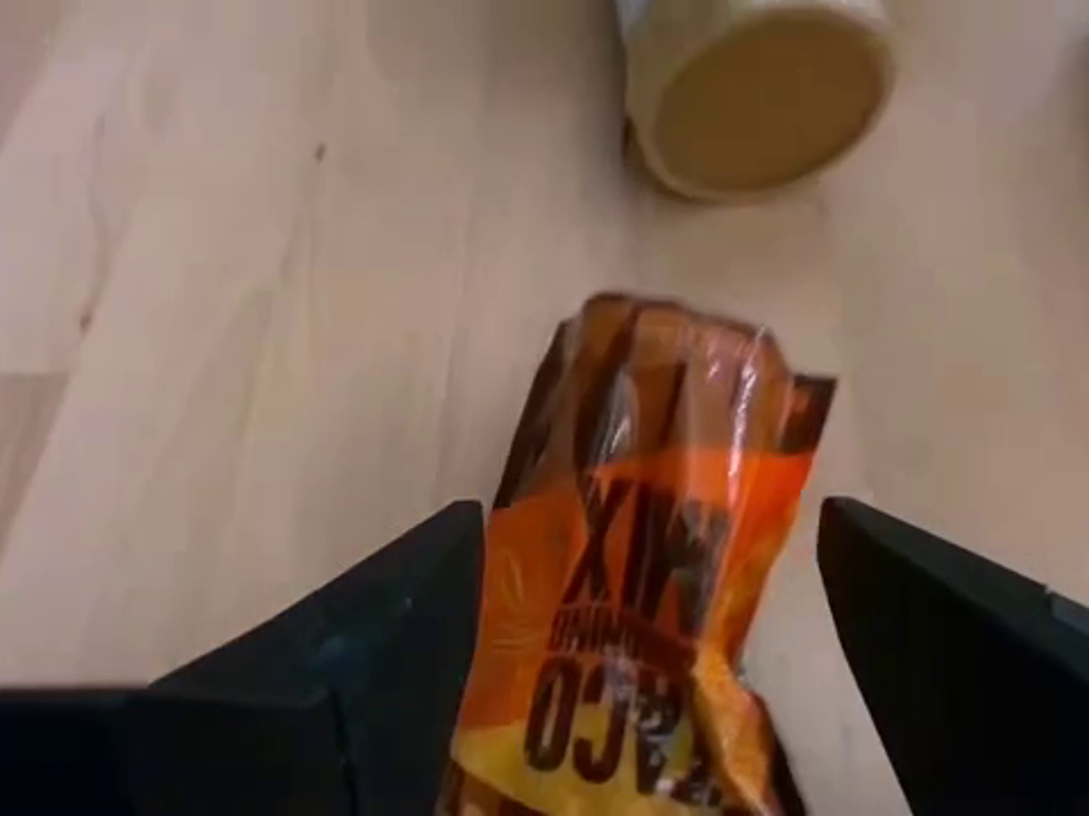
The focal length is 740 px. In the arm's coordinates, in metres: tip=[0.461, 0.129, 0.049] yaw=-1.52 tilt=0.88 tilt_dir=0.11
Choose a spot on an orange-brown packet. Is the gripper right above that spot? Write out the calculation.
Orange-brown packet: at (611, 721)
Going straight down, the gripper lands at: (652, 576)
Offset right in the image: about -0.008 m
Offset up in the image: about -0.023 m
Image right, in the arm's axes = (cos(yaw), sin(yaw)) = (cos(-1.52), sin(-1.52)) = (0.051, -0.999)
Image up, in the arm's axes = (-sin(yaw), cos(yaw)) = (0.999, 0.051)
Move = offset right * image right + offset up * image up = -0.008 * (0.051, -0.999) + (-0.023) * (0.999, 0.051) = (-0.023, 0.007) m
New position = tip + move = (0.461, 0.129) + (-0.023, 0.007) = (0.438, 0.136) m
Distance to move = sqrt((-0.023)^2 + 0.007^2) = 0.024 m
Lined up (within 0.02 m)? 0.024 >= 0.02, so no
